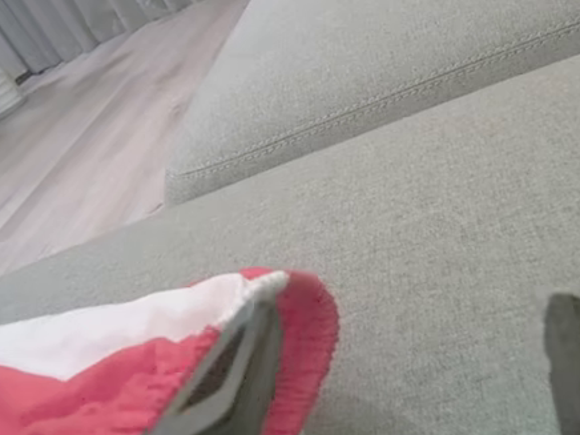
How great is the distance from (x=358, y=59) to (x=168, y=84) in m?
1.977

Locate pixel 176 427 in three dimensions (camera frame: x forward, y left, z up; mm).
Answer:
(83, 14, -26)

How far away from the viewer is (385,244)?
0.242 metres

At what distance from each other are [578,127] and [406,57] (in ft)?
0.931

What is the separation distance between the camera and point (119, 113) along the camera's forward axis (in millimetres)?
2390

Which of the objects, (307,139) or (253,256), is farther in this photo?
(307,139)

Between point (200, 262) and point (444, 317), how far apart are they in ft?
0.461

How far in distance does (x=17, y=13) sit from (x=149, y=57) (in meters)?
1.299

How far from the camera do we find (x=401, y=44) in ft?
1.759

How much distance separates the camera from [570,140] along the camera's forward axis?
0.818 ft

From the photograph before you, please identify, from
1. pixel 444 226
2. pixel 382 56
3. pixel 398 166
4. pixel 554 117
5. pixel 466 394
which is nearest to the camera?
pixel 466 394

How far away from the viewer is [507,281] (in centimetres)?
19.5

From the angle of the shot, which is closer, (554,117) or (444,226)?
(444,226)

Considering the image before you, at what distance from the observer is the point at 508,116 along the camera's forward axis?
11.58 inches

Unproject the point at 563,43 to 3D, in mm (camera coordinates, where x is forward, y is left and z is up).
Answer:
(473, -204, 132)

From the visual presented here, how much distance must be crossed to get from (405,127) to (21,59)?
4043 millimetres

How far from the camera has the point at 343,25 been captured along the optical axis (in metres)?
0.608

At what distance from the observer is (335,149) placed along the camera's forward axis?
36.4 centimetres

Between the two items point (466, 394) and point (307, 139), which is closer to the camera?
point (466, 394)

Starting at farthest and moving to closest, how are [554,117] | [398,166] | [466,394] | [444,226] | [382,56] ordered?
[382,56]
[398,166]
[554,117]
[444,226]
[466,394]

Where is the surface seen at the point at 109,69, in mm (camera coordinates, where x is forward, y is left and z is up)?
(3183, 792, 659)

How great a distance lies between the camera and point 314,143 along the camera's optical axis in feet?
1.776

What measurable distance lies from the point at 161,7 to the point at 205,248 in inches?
145.61
